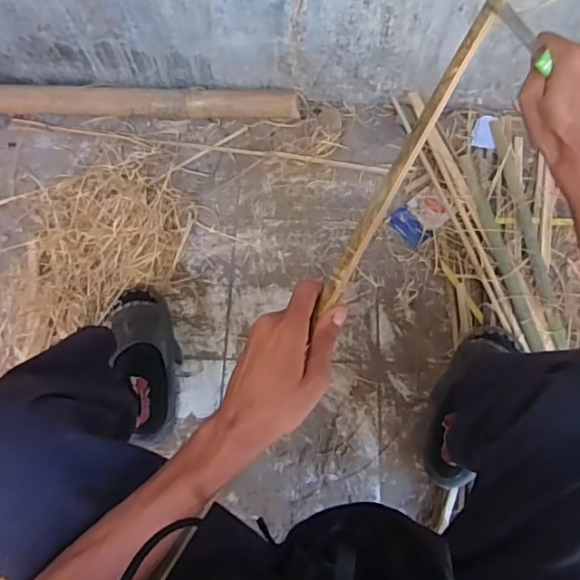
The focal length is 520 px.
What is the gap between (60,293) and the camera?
1020 mm

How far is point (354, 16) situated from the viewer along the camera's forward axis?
0.954 m

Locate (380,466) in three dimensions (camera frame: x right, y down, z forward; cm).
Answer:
(17.2, 33.0, 99.0)

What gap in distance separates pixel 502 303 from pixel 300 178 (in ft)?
1.665

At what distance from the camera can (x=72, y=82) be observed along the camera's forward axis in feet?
3.972

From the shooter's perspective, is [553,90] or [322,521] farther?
[322,521]

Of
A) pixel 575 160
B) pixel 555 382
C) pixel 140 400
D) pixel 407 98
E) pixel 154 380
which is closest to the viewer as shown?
pixel 575 160

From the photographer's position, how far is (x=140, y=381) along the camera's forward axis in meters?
0.887

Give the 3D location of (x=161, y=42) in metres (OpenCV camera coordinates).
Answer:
(-0.265, -0.515, 1.062)

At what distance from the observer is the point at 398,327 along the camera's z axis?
1.056m

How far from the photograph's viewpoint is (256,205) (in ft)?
3.756

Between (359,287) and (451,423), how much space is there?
353 millimetres

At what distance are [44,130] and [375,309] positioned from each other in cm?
86.0

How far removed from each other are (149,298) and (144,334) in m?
0.107

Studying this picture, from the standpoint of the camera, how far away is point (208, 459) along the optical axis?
427 mm

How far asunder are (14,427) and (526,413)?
47.3 cm

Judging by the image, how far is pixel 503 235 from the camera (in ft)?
3.519

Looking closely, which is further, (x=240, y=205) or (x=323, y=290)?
(x=240, y=205)

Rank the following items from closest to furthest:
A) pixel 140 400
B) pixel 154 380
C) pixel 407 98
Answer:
pixel 140 400 → pixel 154 380 → pixel 407 98

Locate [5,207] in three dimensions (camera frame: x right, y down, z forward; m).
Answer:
(-0.609, -0.181, 1.153)

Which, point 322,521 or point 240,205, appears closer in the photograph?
point 322,521

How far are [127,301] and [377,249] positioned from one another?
519 millimetres

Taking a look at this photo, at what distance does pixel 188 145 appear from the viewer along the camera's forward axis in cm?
117.9
